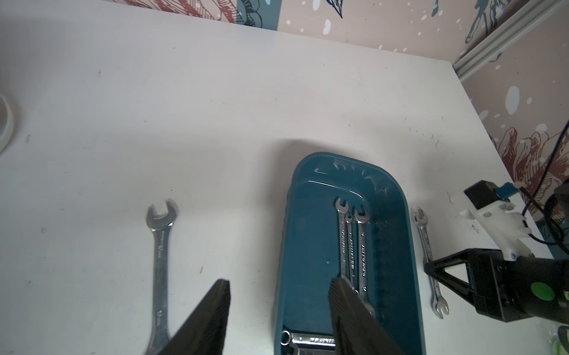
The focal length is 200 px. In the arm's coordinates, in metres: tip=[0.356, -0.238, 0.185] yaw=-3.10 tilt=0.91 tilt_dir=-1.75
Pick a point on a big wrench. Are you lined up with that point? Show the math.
Big wrench: pixel (160, 261)
Spot straight below the gripper: (243, 274)
Error right in the picture ≈ -0.096 m
Error up in the picture ≈ 0.014 m
Picture right, in the arm's axes = (cos(yaw), sin(yaw)) = (cos(-3.10), sin(-3.10)) = (-0.999, -0.042)
Picture up, in the arm's axes = (-sin(yaw), cos(yaw)) = (0.042, -0.999)
Move = error right × picture right + error up × picture up = -0.096 × (-0.999, -0.042) + 0.014 × (0.042, -0.999) = (0.096, -0.010) m
Goal = tip + move = (0.356, -0.238) + (0.096, -0.010) = (0.452, -0.248) m
Length of the move = √(0.096² + (-0.010)²) = 0.097 m
Lined up (within 0.02 m)? 0.097 ≥ 0.02, so no
